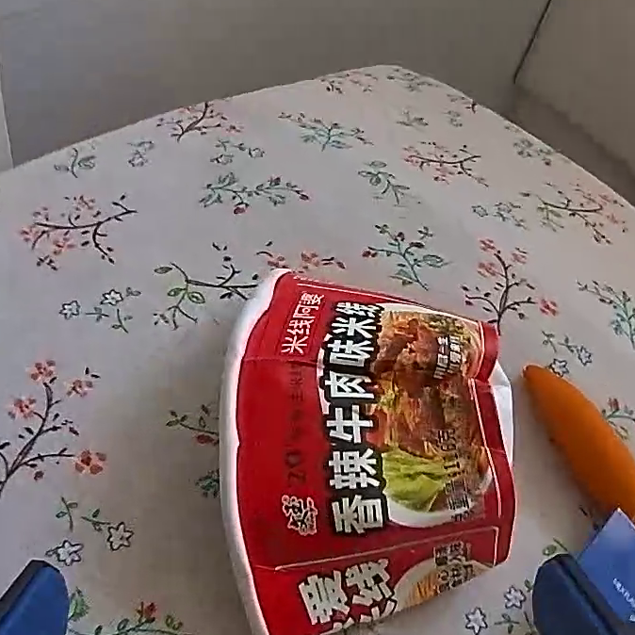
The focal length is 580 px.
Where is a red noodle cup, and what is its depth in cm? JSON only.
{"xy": [366, 409], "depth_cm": 17.0}
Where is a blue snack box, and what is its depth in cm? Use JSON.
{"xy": [623, 566], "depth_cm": 19.1}
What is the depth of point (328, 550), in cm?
16.4
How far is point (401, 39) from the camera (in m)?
0.592
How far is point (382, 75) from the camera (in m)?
0.386
